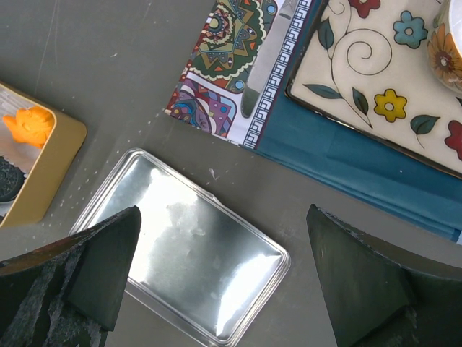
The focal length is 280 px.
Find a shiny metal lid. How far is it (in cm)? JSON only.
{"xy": [206, 270], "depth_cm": 28.0}
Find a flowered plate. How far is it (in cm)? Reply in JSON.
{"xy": [363, 74], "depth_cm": 27.7}
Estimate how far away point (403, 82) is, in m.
0.278
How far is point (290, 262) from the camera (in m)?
0.280
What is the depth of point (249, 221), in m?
0.283
